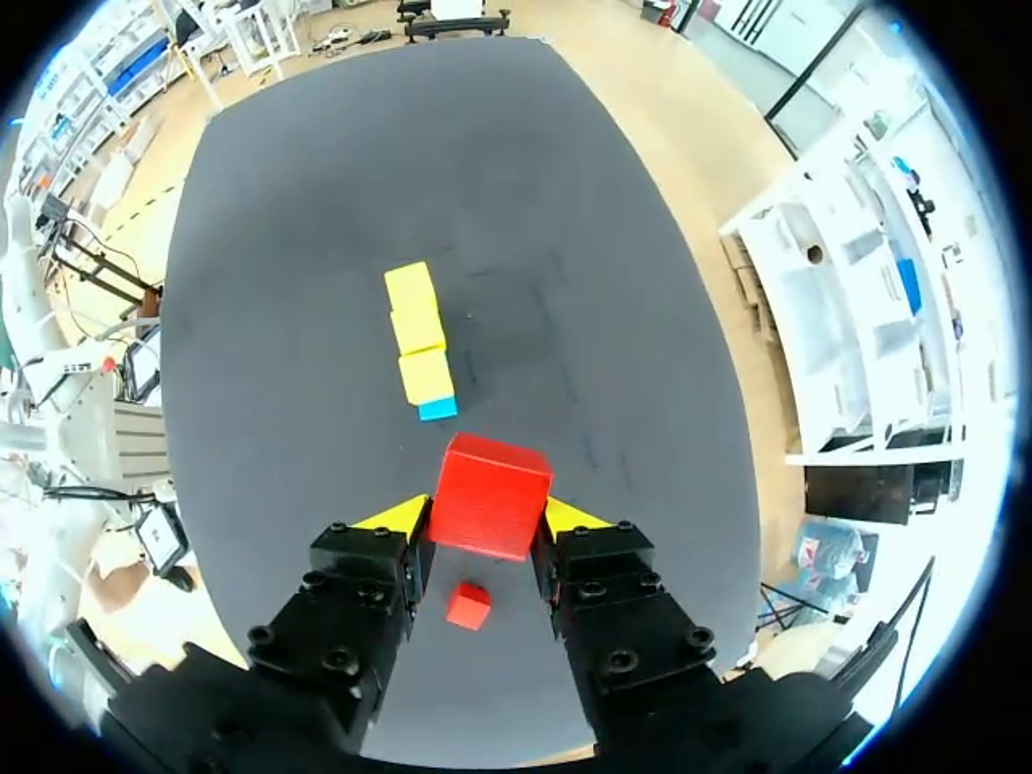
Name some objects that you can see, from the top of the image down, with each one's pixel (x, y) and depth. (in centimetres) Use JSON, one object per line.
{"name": "yellow cube", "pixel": [408, 286], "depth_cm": 22.3}
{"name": "yellow cube", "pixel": [416, 329], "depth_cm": 21.8}
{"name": "yellow cube", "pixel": [426, 376], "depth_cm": 21.3}
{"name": "blue cube", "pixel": [447, 407], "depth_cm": 26.8}

